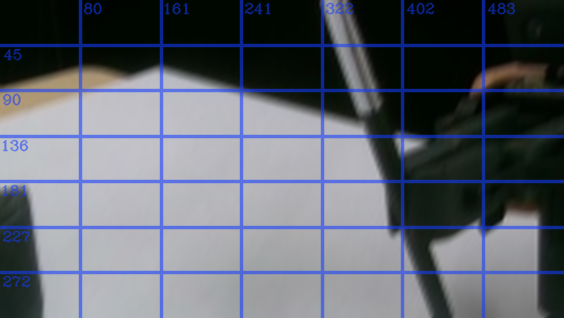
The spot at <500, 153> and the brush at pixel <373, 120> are 2.3 inches apart.
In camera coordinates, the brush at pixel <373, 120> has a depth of 6.3 inches.
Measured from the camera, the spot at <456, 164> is 7.3 inches away.
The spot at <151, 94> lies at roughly 22.4 inches from the camera.
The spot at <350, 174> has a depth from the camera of 18.3 inches.
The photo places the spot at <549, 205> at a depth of 9.6 inches.
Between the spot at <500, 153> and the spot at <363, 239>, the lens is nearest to the spot at <500, 153>.
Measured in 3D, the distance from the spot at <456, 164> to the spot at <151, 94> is 17.1 inches.
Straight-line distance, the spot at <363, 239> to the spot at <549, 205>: 5.8 inches.
